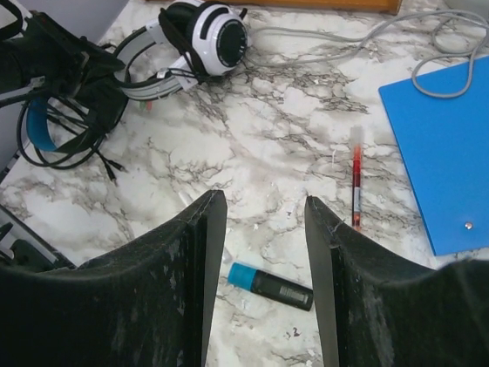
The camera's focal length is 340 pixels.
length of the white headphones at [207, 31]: 21.5 centimeters
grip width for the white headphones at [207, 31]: 11.9 centimeters
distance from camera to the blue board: 38.8 centimeters
